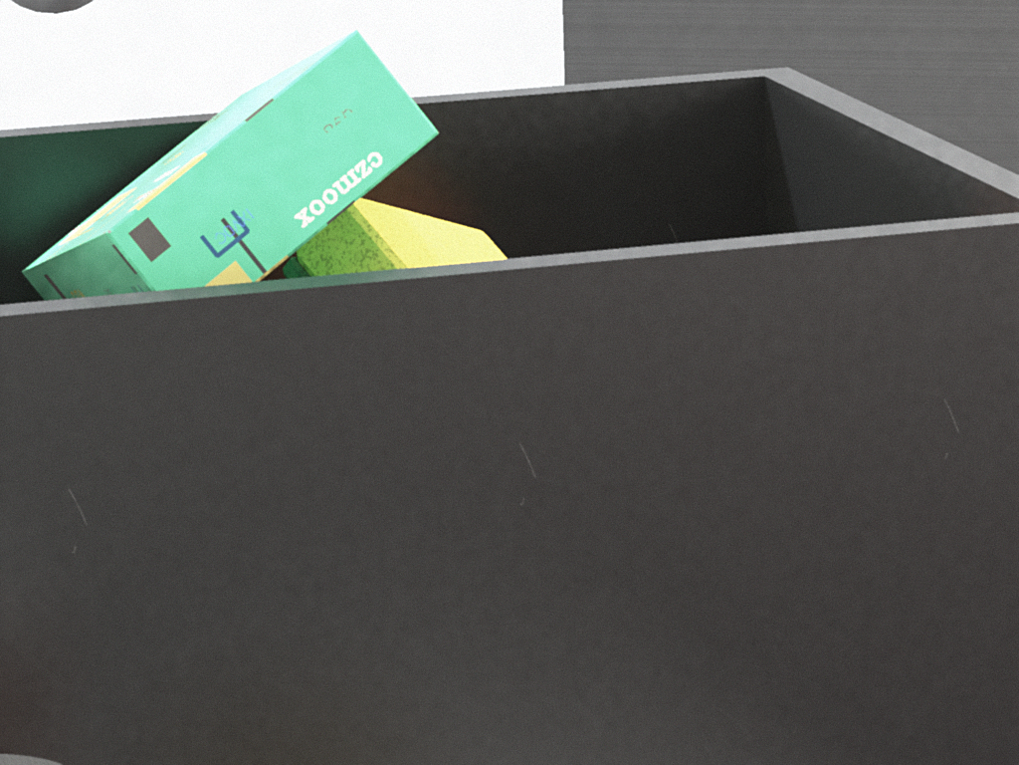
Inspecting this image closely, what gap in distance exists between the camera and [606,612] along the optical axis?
1060 millimetres

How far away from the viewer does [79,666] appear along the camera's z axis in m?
1.02

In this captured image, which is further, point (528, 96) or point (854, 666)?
point (528, 96)

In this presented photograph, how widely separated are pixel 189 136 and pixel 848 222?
0.21m

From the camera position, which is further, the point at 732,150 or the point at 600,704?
the point at 732,150

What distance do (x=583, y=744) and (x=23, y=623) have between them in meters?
0.16

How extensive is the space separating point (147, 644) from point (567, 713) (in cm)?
11.9

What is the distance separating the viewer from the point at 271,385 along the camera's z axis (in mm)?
1019

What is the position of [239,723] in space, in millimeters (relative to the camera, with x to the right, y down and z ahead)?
(-72, 91, 1039)

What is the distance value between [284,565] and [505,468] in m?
0.06

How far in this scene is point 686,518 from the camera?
1060 mm

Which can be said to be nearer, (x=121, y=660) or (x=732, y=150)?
(x=121, y=660)

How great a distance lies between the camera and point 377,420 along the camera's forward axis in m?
1.03

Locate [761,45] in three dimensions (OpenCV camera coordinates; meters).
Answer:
(0.167, -0.223, 2.586)

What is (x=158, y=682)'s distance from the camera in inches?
40.55

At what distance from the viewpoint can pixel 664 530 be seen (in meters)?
1.06

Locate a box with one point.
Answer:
[246,182]

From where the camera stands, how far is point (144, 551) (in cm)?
102.1
